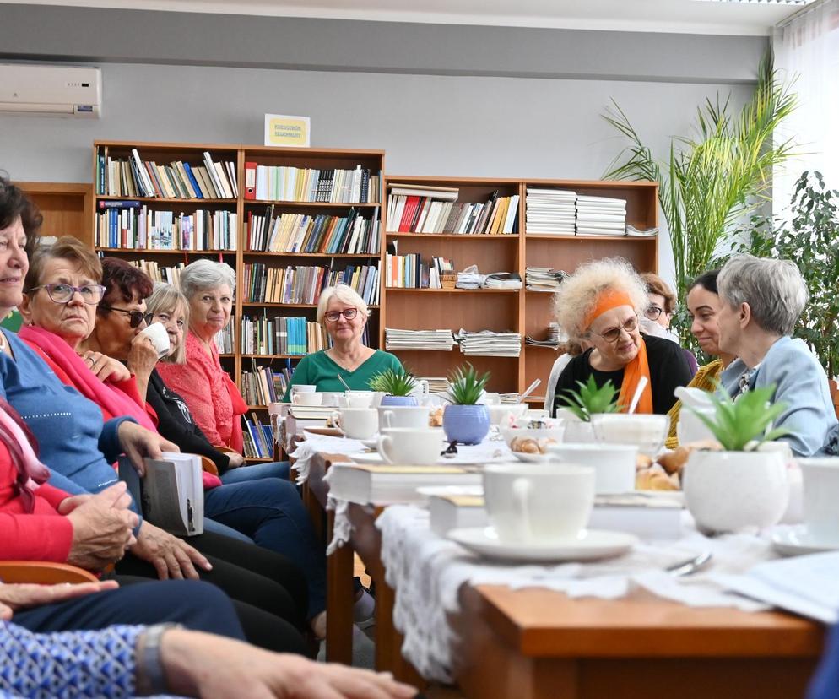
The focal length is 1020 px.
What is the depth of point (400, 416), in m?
1.80
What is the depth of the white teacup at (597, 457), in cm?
109.3
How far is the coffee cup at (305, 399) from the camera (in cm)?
352.5
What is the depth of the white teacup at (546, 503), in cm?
83.8
